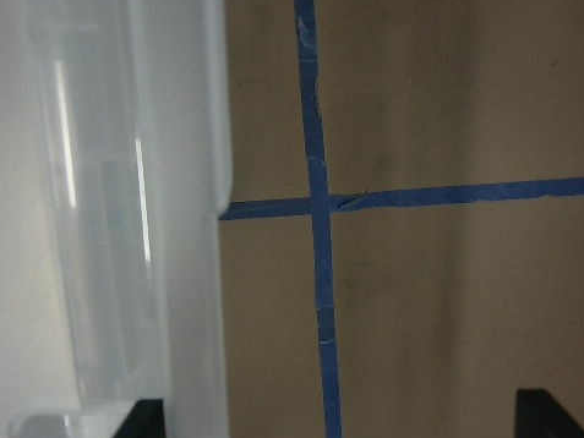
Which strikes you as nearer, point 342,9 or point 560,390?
point 342,9

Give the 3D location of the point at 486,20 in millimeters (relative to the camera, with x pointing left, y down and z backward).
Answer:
(-97, -99, -279)

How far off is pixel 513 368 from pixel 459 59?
18.5 centimetres

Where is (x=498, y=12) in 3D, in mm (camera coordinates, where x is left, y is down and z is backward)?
(-102, -102, -278)

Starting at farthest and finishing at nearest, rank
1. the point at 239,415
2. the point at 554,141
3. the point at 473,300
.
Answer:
the point at 239,415
the point at 473,300
the point at 554,141

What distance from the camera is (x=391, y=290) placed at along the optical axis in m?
0.325

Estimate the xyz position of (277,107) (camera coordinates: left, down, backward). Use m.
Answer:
(0.008, -0.058, -0.293)

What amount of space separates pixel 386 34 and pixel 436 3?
2.8 cm

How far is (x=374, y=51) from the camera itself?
0.284 metres

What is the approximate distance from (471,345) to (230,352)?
141 mm

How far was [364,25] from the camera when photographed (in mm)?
280

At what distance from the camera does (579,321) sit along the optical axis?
330mm

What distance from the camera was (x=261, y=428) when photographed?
0.354m

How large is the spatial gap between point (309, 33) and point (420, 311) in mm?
167

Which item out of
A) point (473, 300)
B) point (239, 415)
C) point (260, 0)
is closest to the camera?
point (260, 0)

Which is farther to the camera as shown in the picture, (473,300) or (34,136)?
(473,300)

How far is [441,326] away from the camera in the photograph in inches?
13.05

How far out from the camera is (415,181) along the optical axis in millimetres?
305

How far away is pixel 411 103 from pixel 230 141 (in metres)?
0.096

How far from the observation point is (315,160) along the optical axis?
0.991ft

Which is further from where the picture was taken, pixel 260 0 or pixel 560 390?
pixel 560 390

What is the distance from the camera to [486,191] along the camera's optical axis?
0.307 metres

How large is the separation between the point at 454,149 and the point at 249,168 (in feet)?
0.359
